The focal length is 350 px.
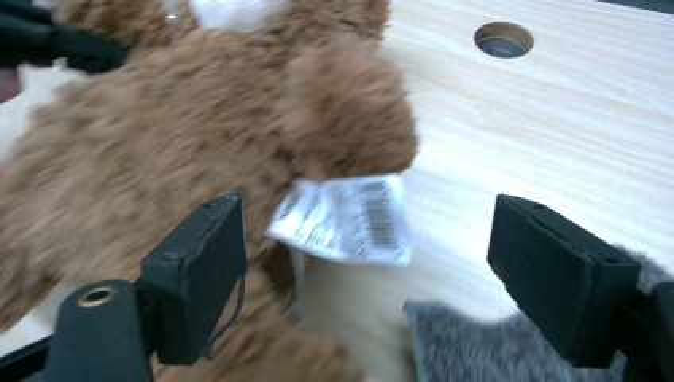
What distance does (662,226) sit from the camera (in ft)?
0.684

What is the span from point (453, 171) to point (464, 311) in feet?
0.311

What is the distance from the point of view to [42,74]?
0.342m

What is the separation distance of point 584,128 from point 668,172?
56mm

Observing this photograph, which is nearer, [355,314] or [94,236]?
[94,236]

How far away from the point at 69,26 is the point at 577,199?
12.89 inches

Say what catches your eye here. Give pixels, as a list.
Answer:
- white sewn-in tag [342, 217]

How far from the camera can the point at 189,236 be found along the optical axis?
0.074 metres

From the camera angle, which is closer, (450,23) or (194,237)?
(194,237)

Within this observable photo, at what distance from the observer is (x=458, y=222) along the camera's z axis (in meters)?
0.223

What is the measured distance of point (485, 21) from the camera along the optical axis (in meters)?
0.318

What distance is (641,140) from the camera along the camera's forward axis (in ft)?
0.786

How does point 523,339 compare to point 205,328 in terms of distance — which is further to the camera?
point 523,339

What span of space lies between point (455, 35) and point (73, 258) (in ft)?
1.060

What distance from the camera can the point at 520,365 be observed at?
0.528 feet

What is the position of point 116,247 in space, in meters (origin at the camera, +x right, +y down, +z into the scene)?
(-0.087, 0.022, 0.135)

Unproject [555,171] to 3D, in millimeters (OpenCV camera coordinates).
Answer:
(150, -13, 234)

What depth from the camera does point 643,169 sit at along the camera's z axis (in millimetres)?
229
